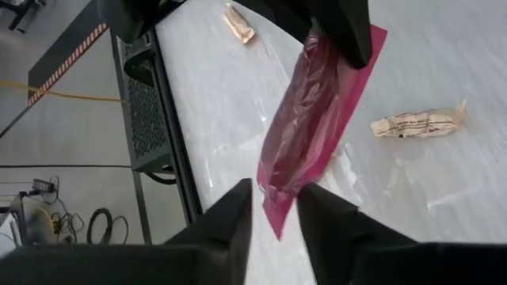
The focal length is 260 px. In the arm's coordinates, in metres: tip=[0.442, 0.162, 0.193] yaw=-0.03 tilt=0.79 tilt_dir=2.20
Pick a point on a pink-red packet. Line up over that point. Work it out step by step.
Pink-red packet: pixel (326, 87)
Spot straight below the gripper: (279, 189)
Gap right in the image ≈ 0.026 m
Gap up in the image ≈ 0.038 m
Image right, in the arm's axes = (cos(yaw), sin(yaw)) = (cos(-0.03), sin(-0.03)) = (1.000, -0.030)
Image up, in the arm's axes = (-sin(yaw), cos(yaw)) = (0.030, 1.000)
Move = gap right · image right + gap up · image up = 0.026 · (1.000, -0.030) + 0.038 · (0.030, 1.000) = (0.027, 0.037) m
New position = tip + move = (0.442, 0.162) + (0.027, 0.037) = (0.469, 0.199) m
Length of the move = √(0.027² + 0.037²) = 0.046 m
Lined up already (within 0.02 m)? 0.046 ≥ 0.02, so no
